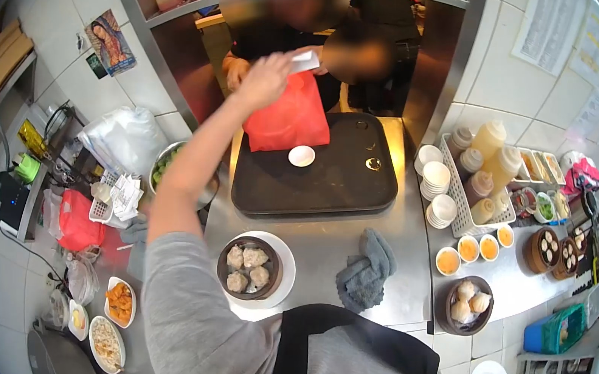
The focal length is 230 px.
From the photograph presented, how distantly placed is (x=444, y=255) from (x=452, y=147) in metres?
0.276

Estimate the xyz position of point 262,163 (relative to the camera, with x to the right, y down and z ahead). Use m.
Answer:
(-0.107, -0.069, 0.675)

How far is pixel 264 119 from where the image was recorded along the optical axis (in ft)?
1.953

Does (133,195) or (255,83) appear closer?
(255,83)

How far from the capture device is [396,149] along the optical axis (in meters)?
0.650

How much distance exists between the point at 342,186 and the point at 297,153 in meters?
0.161

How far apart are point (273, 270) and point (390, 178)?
1.278ft

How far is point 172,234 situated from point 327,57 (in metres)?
0.673

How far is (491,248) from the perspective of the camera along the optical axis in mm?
451

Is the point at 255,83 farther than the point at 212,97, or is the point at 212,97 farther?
the point at 212,97

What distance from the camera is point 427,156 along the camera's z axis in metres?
0.565

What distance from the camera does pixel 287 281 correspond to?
0.503 meters

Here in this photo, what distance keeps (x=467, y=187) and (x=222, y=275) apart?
601 millimetres

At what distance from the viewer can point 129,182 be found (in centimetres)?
54.6

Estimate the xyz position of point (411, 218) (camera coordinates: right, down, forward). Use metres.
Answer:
(0.297, 0.082, 0.563)

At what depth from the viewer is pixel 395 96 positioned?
1.693 m

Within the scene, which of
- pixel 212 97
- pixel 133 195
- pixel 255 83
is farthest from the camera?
pixel 212 97

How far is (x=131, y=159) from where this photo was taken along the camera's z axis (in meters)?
0.559

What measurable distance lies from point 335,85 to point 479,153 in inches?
26.32

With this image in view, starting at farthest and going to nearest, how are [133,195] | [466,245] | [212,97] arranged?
[212,97] > [133,195] > [466,245]

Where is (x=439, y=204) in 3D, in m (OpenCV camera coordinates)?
(0.347, 0.042, 0.505)

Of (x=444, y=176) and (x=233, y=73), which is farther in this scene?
(x=233, y=73)

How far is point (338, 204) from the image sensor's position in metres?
0.587
